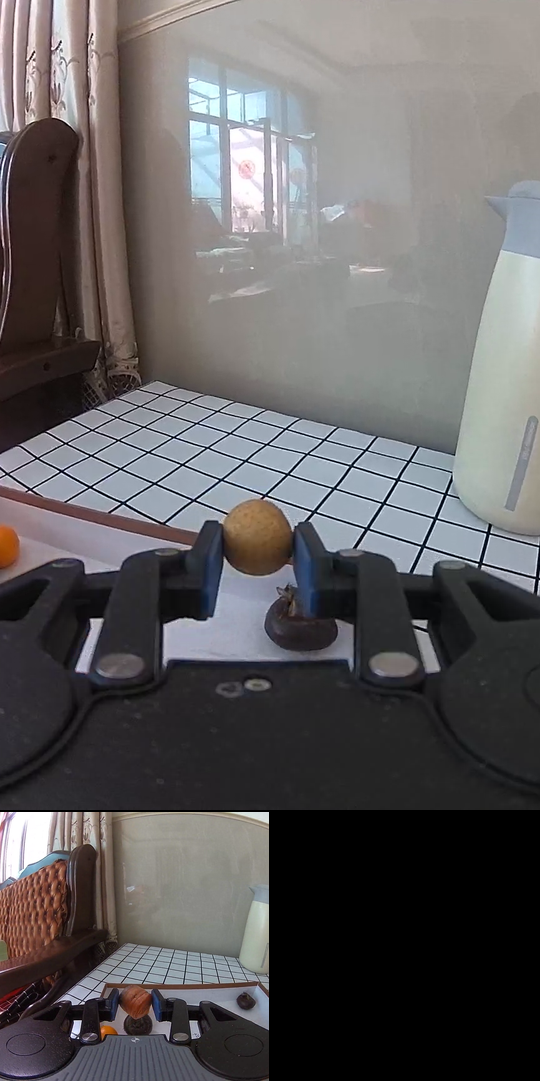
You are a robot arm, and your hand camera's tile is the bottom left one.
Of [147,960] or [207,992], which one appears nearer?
[207,992]

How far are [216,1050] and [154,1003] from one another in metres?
0.08

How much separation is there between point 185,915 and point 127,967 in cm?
29.3

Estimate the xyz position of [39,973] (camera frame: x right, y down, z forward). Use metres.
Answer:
(-0.218, 0.059, 0.305)

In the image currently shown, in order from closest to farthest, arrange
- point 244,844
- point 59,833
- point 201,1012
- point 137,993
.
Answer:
point 201,1012 → point 137,993 → point 244,844 → point 59,833

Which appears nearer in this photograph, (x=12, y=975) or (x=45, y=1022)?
(x=45, y=1022)

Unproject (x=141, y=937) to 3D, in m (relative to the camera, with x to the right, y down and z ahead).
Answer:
(0.026, -0.037, 0.634)

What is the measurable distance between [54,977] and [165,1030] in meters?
0.43

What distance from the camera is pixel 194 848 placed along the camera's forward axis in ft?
1.47

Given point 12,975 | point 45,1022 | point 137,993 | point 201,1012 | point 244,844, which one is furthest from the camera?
point 244,844

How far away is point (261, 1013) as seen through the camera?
0.21 metres

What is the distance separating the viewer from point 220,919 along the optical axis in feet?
1.63

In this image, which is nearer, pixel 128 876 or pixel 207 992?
pixel 207 992

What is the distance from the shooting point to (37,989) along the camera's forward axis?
0.47 meters

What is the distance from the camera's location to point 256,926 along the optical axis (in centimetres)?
35.1

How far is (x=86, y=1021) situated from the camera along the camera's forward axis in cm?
7.2

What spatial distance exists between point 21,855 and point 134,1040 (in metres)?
1.52

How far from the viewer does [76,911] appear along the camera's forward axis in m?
0.49

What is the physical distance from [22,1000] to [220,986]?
56.9 cm

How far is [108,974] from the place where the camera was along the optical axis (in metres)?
0.40

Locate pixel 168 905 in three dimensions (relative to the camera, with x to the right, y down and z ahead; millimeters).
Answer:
(127, -152, 555)

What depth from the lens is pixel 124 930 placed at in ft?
2.14

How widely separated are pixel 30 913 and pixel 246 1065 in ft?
2.34
